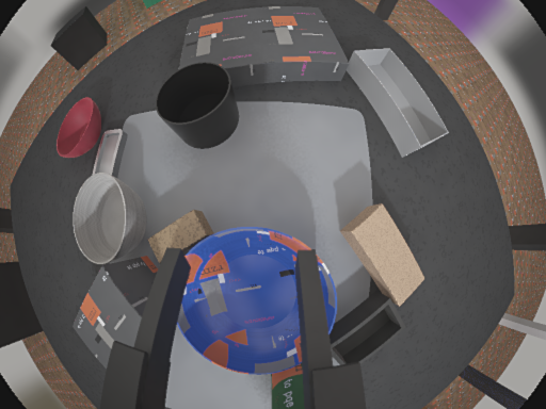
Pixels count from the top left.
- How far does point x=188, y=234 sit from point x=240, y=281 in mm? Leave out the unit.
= 81
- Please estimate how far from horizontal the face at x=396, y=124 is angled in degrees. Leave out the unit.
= 90
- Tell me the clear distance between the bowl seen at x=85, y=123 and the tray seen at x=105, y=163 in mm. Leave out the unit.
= 15
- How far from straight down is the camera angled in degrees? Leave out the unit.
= 6
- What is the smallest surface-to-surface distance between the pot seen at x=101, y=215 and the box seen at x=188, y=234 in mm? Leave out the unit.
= 18
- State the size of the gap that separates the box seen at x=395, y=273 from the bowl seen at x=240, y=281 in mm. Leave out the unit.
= 46
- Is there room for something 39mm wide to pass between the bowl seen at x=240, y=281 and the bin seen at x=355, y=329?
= No
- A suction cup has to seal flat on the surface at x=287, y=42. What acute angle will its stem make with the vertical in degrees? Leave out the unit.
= 0
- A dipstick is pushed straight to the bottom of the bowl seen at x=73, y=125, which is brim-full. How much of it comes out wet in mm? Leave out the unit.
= 44
